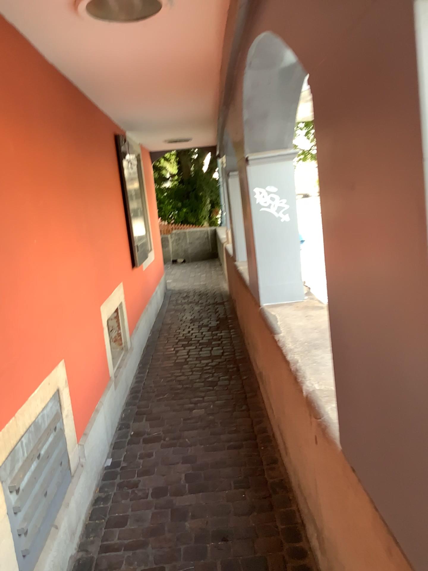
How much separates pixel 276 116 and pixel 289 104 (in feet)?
0.31

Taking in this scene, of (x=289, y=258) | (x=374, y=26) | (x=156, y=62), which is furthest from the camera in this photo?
(x=289, y=258)

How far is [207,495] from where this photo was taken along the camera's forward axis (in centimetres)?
231

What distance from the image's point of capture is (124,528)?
212 cm

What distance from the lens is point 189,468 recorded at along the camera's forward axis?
2.55m

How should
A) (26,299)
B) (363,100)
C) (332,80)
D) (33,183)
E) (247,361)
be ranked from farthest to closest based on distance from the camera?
(247,361), (33,183), (26,299), (332,80), (363,100)

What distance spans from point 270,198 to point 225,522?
1775mm

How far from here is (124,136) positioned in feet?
15.7

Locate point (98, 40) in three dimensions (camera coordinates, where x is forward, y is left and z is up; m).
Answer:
(2.25, 0.55, 1.15)

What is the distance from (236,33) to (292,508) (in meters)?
2.14

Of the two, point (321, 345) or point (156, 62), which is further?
point (156, 62)

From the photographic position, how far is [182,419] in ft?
10.2

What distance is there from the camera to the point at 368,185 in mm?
833

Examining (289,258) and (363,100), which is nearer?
(363,100)

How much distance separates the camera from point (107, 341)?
3248mm

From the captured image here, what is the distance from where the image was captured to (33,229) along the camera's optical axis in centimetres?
198

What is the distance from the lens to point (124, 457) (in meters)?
2.72

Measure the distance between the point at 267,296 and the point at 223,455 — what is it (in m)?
0.99

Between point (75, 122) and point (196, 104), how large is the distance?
1247mm

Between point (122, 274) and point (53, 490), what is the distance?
2382 mm

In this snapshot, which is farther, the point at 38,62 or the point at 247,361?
the point at 247,361

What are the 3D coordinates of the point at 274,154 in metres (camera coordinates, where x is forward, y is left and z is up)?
(2.78, -0.35, 0.76)

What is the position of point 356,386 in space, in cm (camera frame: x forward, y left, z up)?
(106, -32, -23)
